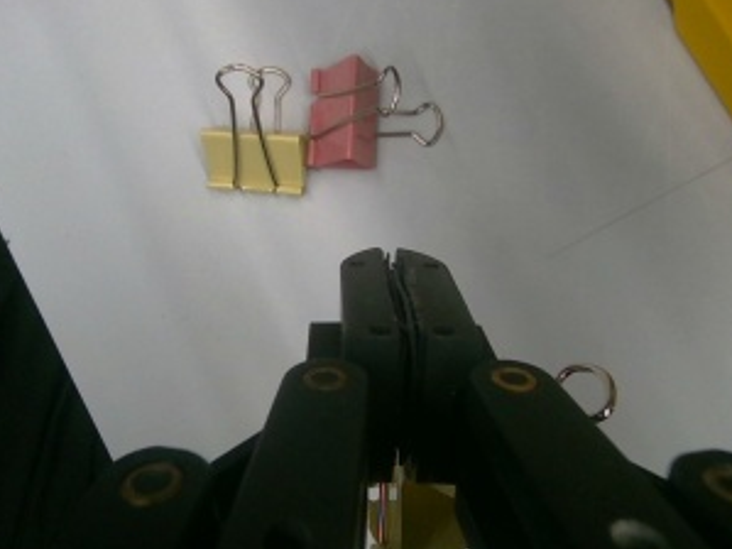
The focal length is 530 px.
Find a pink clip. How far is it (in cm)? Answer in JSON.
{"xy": [346, 84], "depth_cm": 21.2}
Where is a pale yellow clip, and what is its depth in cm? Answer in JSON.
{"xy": [255, 160], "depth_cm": 21.9}
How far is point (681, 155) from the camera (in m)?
0.21
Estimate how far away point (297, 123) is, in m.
0.23
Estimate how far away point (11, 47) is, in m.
0.25
